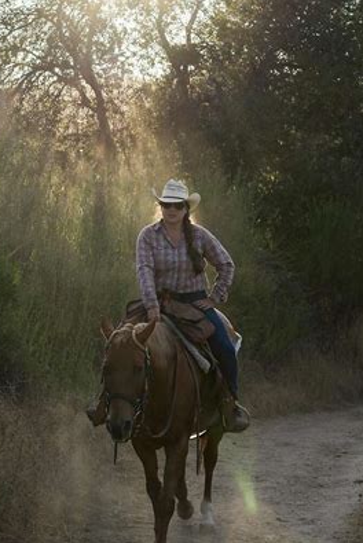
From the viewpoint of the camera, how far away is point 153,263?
8911mm

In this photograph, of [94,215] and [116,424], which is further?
[94,215]

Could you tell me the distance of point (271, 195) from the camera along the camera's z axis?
25026 mm

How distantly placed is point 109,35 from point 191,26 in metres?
2.19

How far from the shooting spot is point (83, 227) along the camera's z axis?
51.2 ft

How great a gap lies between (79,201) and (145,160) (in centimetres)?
668

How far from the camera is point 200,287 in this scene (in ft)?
30.1

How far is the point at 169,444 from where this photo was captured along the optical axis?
27.1 ft

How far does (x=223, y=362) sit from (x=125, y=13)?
66.4 feet

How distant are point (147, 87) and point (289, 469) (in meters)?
17.0

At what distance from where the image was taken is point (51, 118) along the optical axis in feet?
90.9

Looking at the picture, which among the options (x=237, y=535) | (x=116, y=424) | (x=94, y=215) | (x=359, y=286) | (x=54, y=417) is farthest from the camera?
(x=359, y=286)

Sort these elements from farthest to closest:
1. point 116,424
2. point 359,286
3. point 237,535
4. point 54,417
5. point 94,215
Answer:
point 359,286
point 94,215
point 54,417
point 237,535
point 116,424

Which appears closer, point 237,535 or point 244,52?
point 237,535

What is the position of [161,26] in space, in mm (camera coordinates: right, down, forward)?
(-508, -6243, 27942)

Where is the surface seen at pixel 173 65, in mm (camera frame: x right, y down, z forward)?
(-191, -5232, 27835)

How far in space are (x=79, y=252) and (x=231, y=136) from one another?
11865 millimetres

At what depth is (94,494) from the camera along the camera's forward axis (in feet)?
34.1

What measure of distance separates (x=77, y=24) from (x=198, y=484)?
1839 centimetres

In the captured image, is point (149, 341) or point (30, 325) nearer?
point (149, 341)

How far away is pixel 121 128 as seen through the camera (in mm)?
28303

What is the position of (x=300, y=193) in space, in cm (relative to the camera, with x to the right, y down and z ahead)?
(269, -177, 2495)

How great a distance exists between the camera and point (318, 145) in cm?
2577
